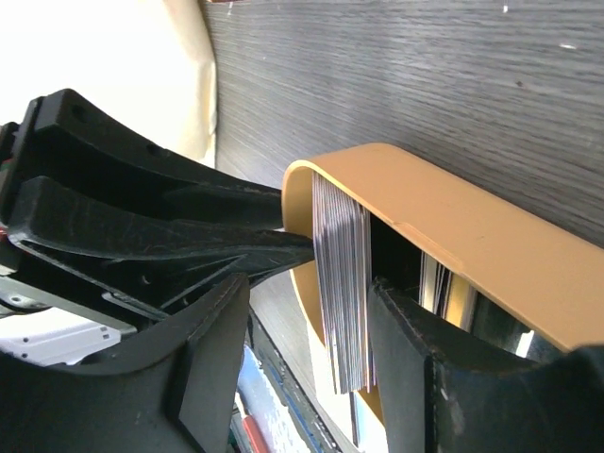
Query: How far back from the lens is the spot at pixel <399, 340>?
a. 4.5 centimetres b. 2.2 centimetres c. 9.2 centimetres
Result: c. 9.2 centimetres
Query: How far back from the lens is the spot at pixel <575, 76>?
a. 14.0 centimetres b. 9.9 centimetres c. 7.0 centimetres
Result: b. 9.9 centimetres
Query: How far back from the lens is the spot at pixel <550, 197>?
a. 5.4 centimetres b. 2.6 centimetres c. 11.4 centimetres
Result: c. 11.4 centimetres
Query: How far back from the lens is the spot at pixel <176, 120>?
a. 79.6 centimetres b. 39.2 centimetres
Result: b. 39.2 centimetres
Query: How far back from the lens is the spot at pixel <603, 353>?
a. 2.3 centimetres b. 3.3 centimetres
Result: b. 3.3 centimetres
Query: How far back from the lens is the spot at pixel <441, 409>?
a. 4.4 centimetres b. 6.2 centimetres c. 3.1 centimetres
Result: b. 6.2 centimetres
